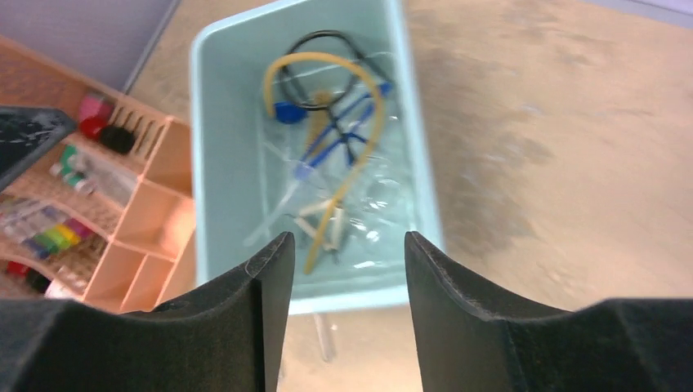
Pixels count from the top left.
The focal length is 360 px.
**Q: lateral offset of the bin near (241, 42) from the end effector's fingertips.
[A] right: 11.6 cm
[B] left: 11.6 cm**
B

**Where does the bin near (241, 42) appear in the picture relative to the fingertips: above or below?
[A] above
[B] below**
A

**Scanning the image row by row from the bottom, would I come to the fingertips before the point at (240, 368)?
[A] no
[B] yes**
A

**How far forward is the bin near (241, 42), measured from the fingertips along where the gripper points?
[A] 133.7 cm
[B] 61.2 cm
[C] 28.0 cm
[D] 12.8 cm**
C

